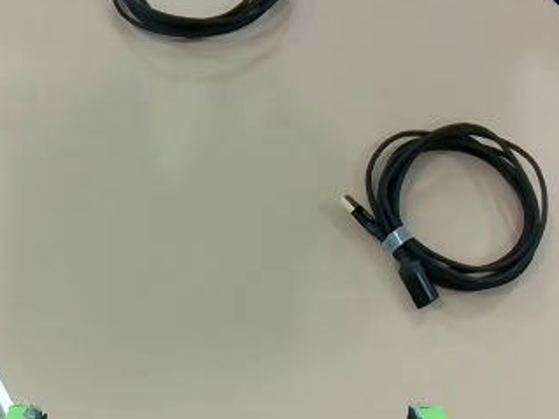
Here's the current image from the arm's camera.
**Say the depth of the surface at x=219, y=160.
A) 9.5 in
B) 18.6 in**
B)

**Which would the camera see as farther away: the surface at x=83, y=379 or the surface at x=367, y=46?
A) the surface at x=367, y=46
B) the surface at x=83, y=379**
A)

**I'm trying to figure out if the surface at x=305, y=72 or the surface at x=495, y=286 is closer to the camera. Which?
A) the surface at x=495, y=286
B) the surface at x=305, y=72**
A)

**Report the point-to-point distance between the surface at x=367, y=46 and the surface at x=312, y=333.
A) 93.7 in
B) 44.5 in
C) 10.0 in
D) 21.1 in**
C)

